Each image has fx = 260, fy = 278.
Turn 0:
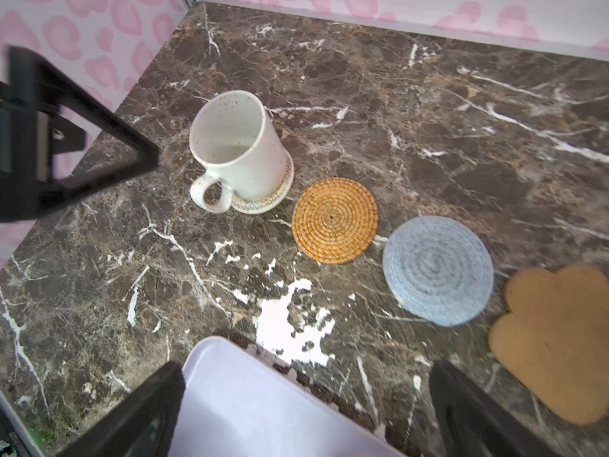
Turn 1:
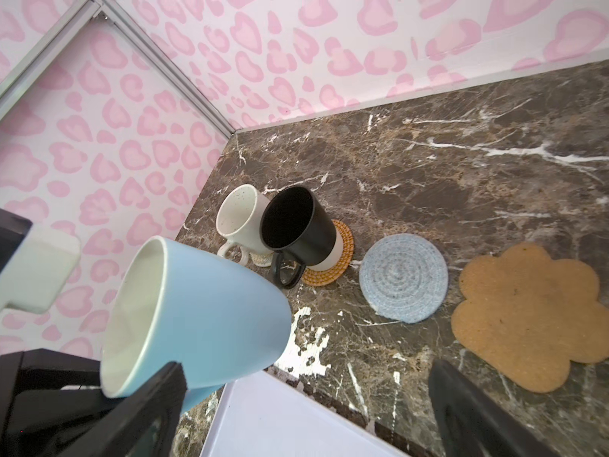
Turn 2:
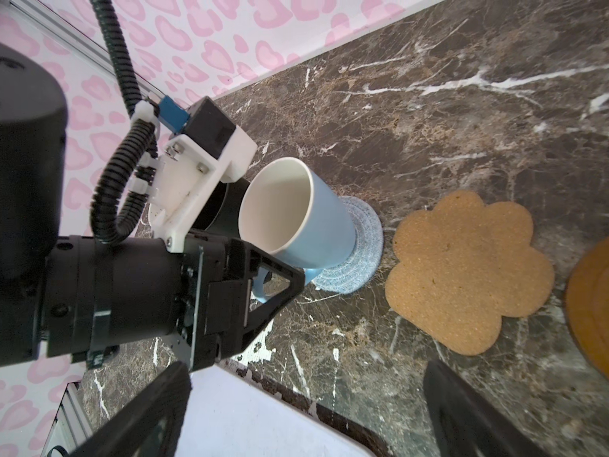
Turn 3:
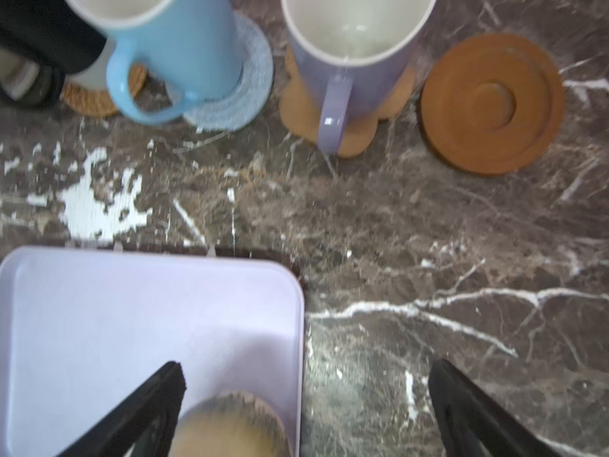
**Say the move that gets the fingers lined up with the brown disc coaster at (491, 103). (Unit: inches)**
Right 6.2 in; up 3.1 in.

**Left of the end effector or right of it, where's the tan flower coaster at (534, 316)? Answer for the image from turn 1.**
Right.

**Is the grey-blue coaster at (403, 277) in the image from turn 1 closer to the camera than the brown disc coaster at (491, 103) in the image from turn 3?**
Nope.

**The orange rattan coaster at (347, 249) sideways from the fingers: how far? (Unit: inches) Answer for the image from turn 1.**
Right 2.7 in.

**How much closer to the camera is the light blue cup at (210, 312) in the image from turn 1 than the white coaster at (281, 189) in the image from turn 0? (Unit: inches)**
7.9 in.

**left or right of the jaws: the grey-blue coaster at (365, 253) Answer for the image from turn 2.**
Right.

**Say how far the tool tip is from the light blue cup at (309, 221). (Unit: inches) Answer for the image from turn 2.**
Around 4.4 in.

